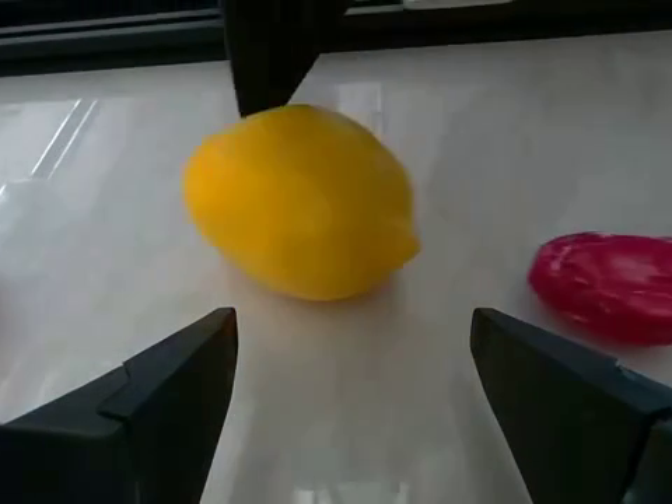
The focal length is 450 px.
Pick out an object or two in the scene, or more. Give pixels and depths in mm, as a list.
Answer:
- yellow lemon (300,203): 111 mm

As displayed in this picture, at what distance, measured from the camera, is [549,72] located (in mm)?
204

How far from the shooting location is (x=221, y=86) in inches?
8.78

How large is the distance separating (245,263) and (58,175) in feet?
0.403

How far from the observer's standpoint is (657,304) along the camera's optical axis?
0.111m

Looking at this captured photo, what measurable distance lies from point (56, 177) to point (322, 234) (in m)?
0.147

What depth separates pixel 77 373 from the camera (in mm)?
133

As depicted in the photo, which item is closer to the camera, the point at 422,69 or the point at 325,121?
the point at 325,121

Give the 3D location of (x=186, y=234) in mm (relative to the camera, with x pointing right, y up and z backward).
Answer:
(-55, 6, -164)

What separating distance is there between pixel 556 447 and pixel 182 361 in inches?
2.59

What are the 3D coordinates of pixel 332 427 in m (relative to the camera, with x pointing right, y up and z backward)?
(-0.001, -0.046, -0.118)

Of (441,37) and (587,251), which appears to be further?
(441,37)

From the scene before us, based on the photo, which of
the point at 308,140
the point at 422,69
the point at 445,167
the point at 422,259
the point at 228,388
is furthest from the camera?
the point at 422,69

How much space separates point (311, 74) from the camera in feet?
0.728

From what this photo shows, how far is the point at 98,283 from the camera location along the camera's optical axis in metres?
0.154

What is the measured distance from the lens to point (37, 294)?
0.503ft

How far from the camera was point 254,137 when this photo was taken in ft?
0.397

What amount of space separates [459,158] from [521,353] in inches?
4.06
